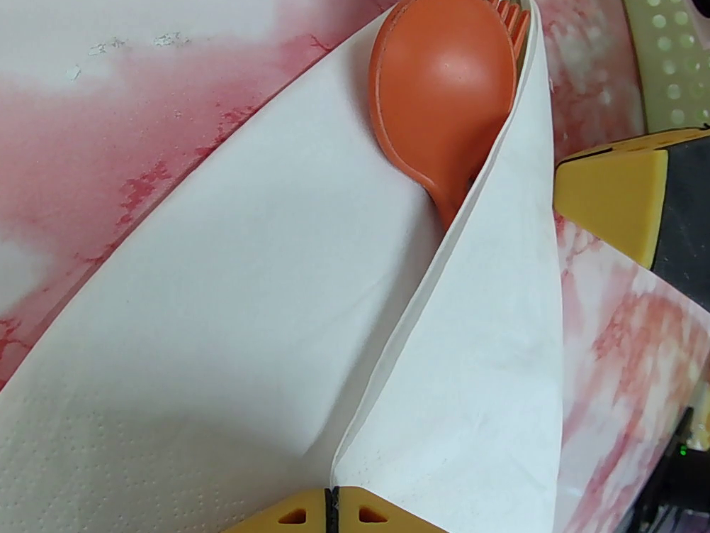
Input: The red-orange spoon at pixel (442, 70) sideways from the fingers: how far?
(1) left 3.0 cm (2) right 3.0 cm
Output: 2
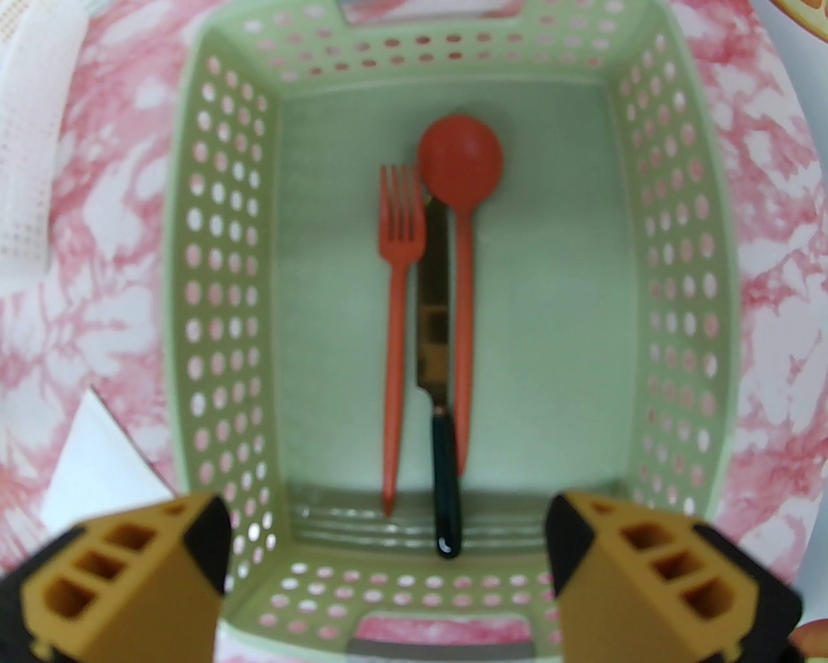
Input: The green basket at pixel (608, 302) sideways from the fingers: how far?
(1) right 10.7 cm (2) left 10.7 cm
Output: 1
